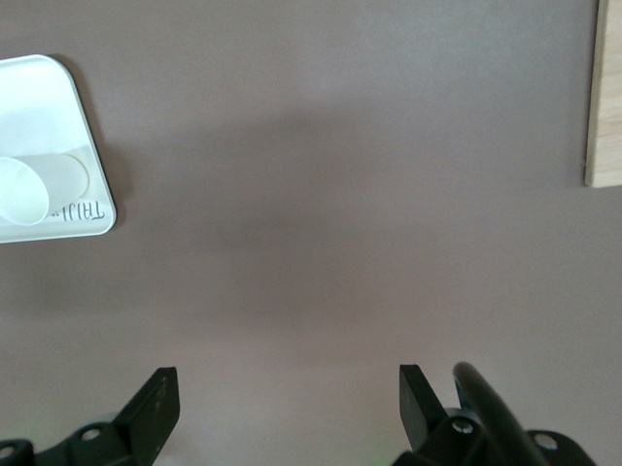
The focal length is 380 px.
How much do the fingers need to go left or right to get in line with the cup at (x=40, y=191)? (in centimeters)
Left by 31.0 centimeters.
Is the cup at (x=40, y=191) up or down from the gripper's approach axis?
Up.
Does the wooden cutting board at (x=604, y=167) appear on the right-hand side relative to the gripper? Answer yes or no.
Yes.
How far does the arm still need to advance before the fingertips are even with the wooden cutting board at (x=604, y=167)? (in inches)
Around 9.4 inches.
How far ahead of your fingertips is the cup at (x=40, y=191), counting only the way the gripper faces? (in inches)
Around 11.5 inches.
